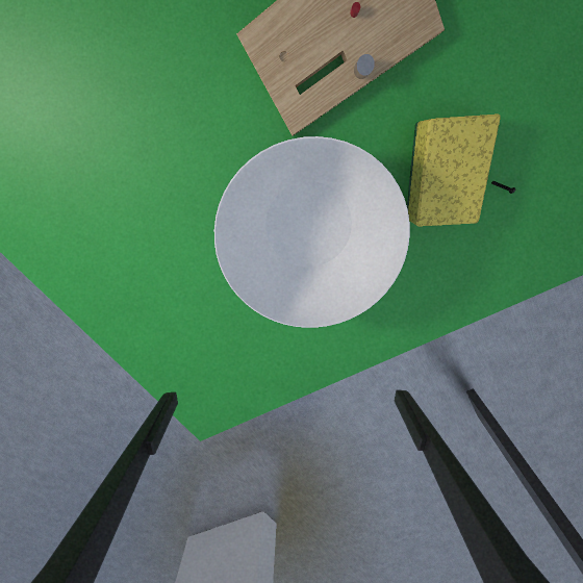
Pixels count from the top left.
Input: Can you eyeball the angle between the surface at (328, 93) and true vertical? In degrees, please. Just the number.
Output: 90
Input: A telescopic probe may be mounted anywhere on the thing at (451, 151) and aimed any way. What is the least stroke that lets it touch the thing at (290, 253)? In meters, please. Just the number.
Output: 0.030
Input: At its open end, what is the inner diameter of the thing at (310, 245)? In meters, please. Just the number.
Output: 0.195
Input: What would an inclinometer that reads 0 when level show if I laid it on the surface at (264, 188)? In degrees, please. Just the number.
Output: 43
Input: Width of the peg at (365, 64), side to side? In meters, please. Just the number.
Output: 0.016
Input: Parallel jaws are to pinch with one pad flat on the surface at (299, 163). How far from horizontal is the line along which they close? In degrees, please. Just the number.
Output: 43
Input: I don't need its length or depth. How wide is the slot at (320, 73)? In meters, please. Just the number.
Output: 0.009
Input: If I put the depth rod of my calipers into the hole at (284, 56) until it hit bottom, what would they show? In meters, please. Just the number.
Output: 0.003
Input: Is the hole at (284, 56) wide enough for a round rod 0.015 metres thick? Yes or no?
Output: No.
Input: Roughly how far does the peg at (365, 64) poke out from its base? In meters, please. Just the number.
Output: 0.017
